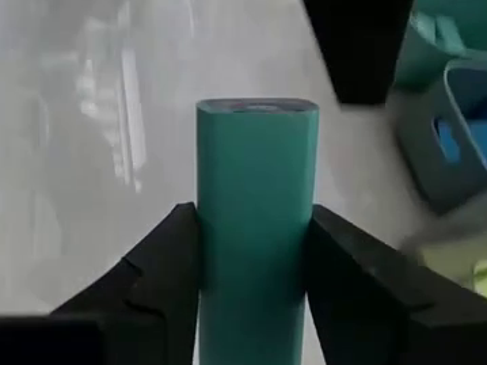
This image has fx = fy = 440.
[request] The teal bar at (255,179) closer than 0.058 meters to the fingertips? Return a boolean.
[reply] true
